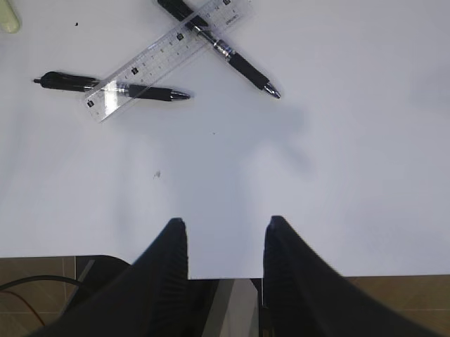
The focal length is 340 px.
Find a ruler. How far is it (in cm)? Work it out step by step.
Position in the image: (180, 43)
Edges: (157, 40), (177, 66)
Size in pixels = √((177 − 157)² + (66 − 40)²) = 33 px
Physical size ≈ 2.7 cm
Distance = focal length × physical size ÷ size in pixels = 340 × 2.7 ÷ 33 = 27.8 cm
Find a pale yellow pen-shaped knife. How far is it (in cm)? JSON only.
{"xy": [10, 24], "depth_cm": 32.5}
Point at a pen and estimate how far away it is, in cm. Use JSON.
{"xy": [53, 80], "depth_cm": 31.7}
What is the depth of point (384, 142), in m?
0.291
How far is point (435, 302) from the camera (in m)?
1.064
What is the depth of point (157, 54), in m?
0.303
